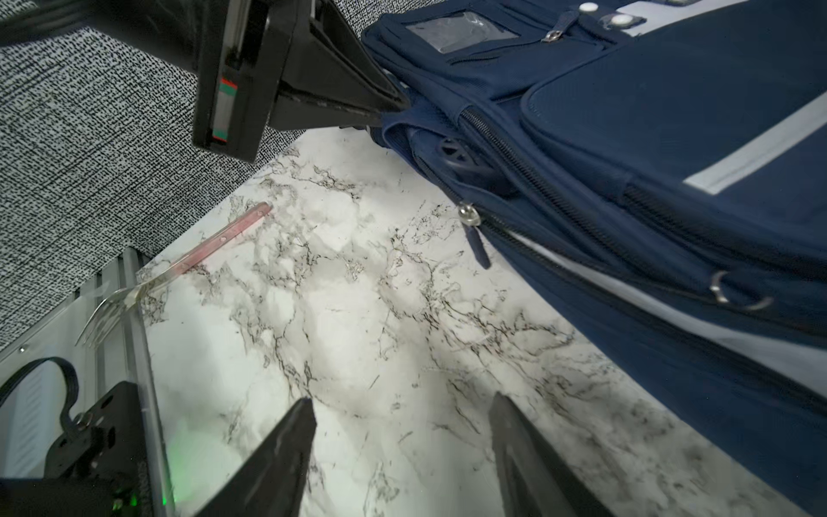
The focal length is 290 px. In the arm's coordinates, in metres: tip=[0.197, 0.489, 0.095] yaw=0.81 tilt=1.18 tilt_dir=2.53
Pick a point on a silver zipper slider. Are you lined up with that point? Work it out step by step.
Silver zipper slider: pixel (469, 216)
Spot straight below the gripper: (454, 454)
Gap right in the image ≈ 0.030 m
Gap up in the image ≈ 0.083 m
Image right, in the arm's axes = (cos(yaw), sin(yaw)) = (cos(0.81), sin(0.81)) = (0.689, 0.724)
Image up, in the arm's axes = (-sin(yaw), cos(yaw)) = (-0.724, 0.689)
Move = gap right * image right + gap up * image up = 0.030 * (0.689, 0.724) + 0.083 * (-0.724, 0.689) = (-0.039, 0.079) m
New position = tip + move = (0.197, 0.489) + (-0.039, 0.079) = (0.158, 0.568) m
Distance to move = sqrt((-0.039)^2 + 0.079^2) = 0.088 m
Lined up (within 0.02 m)? 0.088 >= 0.02, so no
